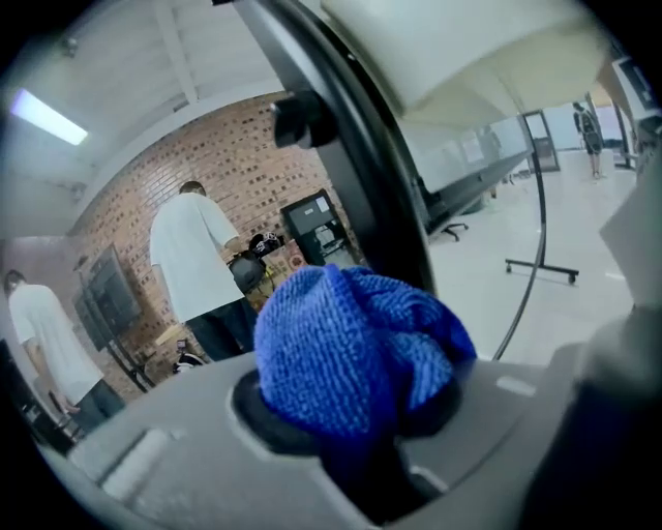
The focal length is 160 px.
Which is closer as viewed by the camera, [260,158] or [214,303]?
[214,303]

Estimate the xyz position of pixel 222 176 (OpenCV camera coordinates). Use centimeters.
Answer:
(-98.2, -78.1, 106.8)

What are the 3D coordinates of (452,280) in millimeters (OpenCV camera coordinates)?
(889, 101, 1044)

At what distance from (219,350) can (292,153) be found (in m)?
1.62

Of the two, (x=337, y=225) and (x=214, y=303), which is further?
(x=337, y=225)

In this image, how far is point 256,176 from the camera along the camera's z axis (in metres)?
1.18

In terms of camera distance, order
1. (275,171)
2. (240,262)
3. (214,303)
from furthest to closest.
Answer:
1. (275,171)
2. (240,262)
3. (214,303)

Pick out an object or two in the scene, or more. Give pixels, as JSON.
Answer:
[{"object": "nubbly blue cloth", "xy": [352, 347]}]

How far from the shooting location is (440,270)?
122.4 cm

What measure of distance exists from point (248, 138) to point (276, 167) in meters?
0.42

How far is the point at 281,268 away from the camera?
1.00m

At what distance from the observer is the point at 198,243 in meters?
0.51

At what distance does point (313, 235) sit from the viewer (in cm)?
105.5

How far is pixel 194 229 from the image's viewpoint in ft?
1.66

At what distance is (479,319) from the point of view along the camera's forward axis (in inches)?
25.84

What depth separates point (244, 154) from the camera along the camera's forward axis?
43.69 inches

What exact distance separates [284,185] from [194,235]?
3.242 feet

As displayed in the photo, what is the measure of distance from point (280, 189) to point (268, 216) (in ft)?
0.89
